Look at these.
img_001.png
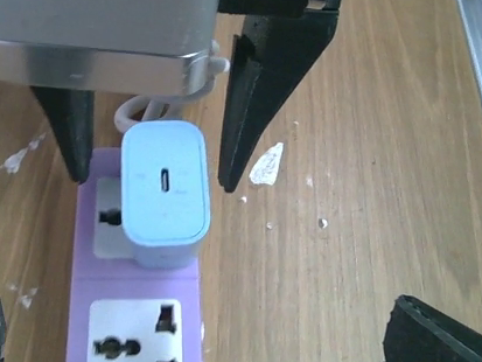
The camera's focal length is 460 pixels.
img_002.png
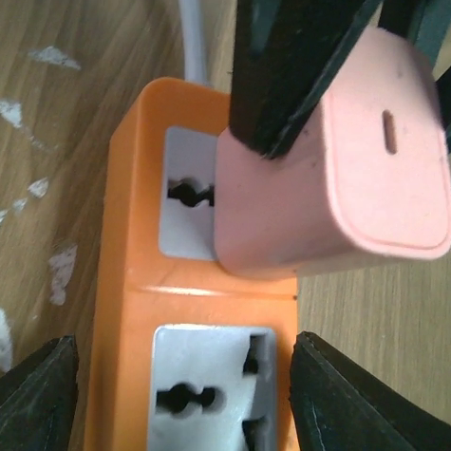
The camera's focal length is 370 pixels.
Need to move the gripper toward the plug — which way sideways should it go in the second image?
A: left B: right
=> B
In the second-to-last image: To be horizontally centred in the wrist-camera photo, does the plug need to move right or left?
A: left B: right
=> B
